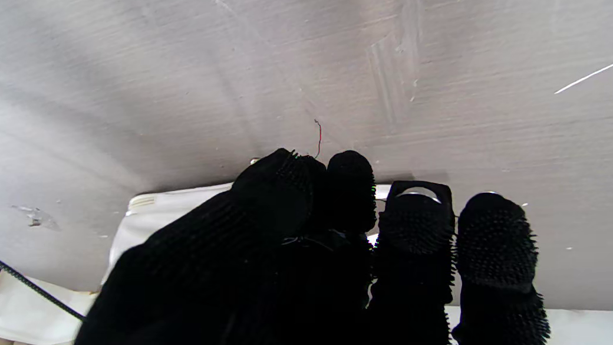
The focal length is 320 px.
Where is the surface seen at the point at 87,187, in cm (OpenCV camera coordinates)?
(-24.4, 1.7, 37.4)

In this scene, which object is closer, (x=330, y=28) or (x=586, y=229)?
(x=330, y=28)

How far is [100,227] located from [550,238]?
582 mm

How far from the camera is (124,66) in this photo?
21.0cm

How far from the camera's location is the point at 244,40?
0.179 meters

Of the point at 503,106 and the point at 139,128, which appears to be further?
the point at 139,128

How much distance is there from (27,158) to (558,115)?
0.461 meters

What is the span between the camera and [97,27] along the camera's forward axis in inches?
7.39

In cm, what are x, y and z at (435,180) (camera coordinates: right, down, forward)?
(10.9, 0.7, 26.5)

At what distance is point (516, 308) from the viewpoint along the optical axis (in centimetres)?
9.1

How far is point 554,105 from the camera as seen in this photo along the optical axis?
0.182m

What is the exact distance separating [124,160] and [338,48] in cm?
24.1

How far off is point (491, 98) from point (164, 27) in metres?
0.191

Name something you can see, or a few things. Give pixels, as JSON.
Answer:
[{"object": "black strap buckle", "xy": [418, 193]}]

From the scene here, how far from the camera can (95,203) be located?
16.20 inches

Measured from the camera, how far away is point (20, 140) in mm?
309

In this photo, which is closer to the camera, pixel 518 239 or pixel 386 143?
pixel 518 239

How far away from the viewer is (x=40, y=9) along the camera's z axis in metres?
0.183
